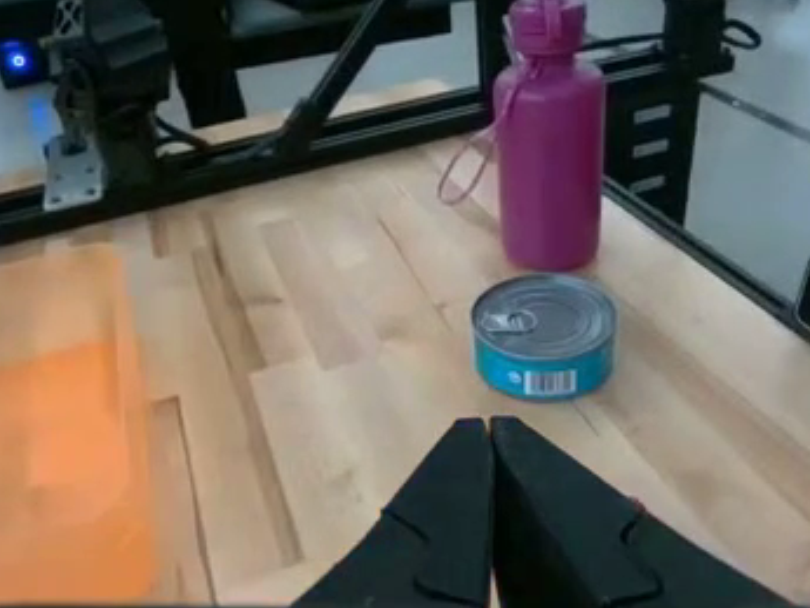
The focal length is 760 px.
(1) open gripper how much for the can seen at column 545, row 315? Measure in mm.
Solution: roughly 78mm
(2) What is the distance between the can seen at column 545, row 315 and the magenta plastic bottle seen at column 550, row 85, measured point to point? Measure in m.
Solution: roughly 0.145m
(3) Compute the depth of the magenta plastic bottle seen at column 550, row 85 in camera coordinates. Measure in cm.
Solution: roughly 47.1cm
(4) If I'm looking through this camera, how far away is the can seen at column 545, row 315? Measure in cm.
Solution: roughly 44.9cm
